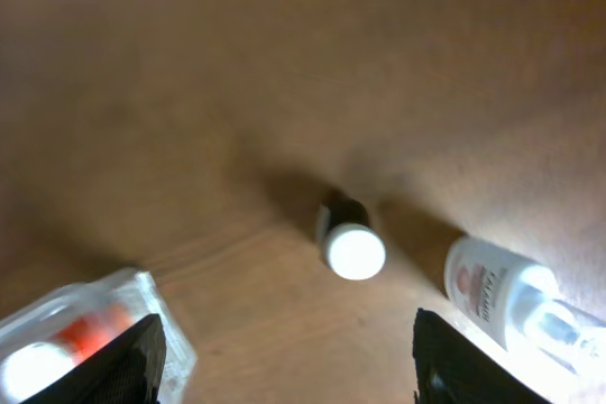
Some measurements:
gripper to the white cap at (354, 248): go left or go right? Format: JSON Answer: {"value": "right"}
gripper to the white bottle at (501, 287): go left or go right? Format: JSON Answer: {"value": "right"}
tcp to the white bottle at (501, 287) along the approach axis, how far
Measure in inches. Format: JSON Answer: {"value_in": 4.4}
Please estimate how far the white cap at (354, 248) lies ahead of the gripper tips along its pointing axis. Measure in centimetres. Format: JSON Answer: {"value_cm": 10.3}
